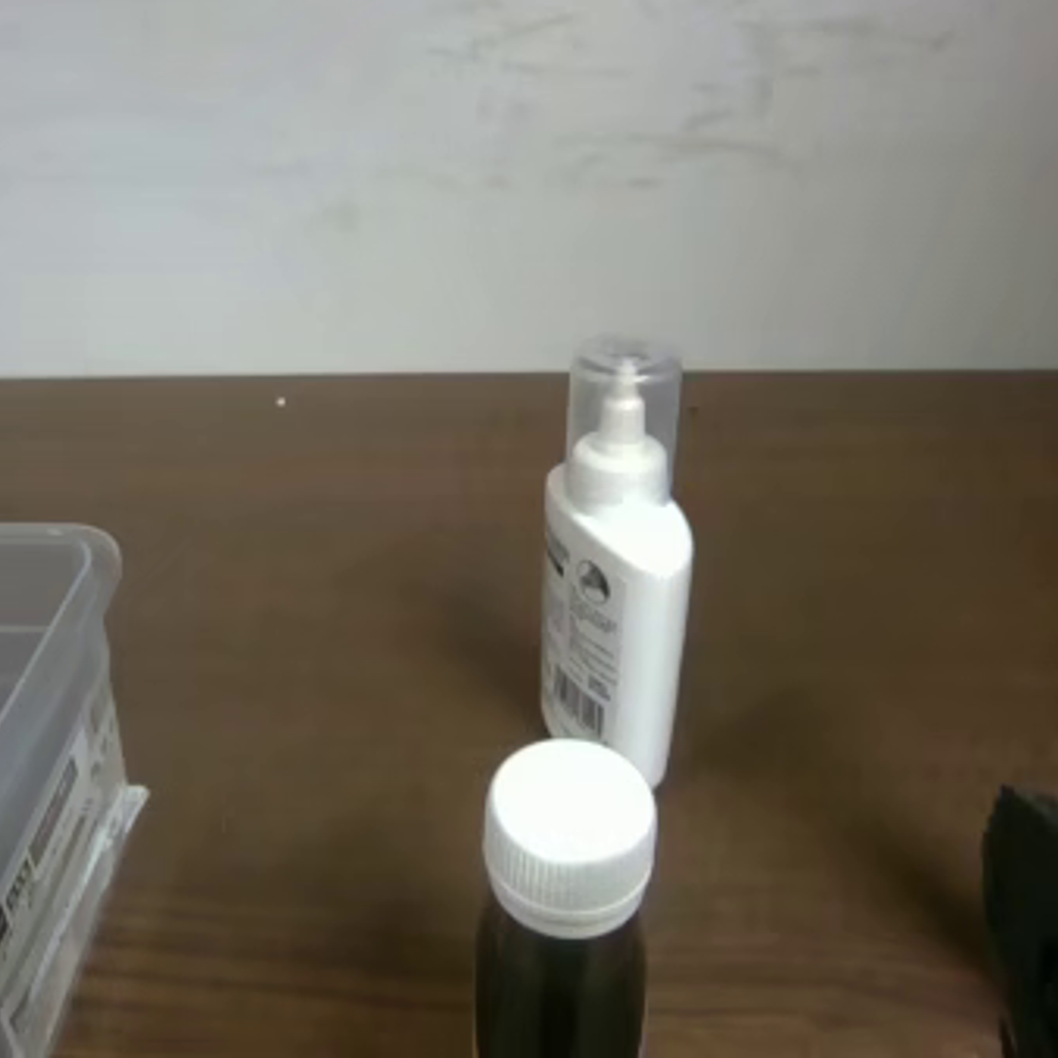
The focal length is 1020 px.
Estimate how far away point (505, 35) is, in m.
0.557
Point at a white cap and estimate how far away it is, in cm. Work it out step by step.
Position in the image: (571, 818)
Opposite edges: (561, 937), (577, 744)
Apparent size = √((577 - 561)² + (937 - 744)²) = 194 px
True size ≈ 3.4 cm
Distance = focal length · true size / apparent size = 1020 · 3.4 / 194 = 17.9 cm
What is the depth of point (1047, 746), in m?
0.339
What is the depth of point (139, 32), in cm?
56.5
